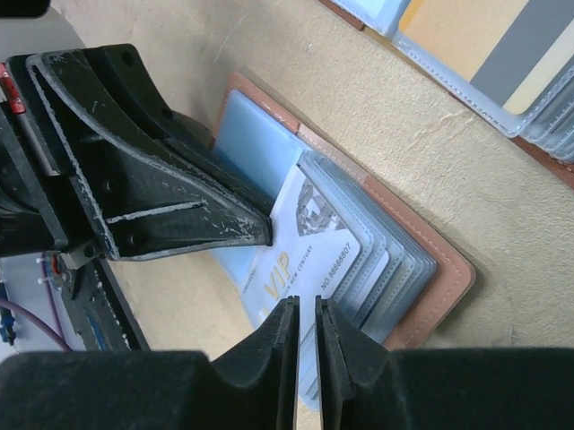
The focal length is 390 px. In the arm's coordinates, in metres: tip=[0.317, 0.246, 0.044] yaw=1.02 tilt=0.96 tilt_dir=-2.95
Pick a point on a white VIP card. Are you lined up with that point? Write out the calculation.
White VIP card: pixel (306, 255)
Spot straight below the gripper: (326, 282)
Gap right in the image ≈ -0.013 m
Gap up in the image ≈ 0.008 m
Image right, in the arm's axes = (cos(yaw), sin(yaw)) = (cos(1.02), sin(1.02)) = (0.523, 0.852)
Image up, in the arm's axes = (-sin(yaw), cos(yaw)) = (-0.852, 0.523)
Move = gap right · image right + gap up · image up = -0.013 · (0.523, 0.852) + 0.008 · (-0.852, 0.523) = (-0.014, -0.007) m
Goal = tip + move = (0.317, 0.246) + (-0.014, -0.007) = (0.303, 0.239) m
Length of the move = √((-0.014)² + (-0.007)²) = 0.016 m
Lined up (within 0.02 m)? 0.016 < 0.02, so yes
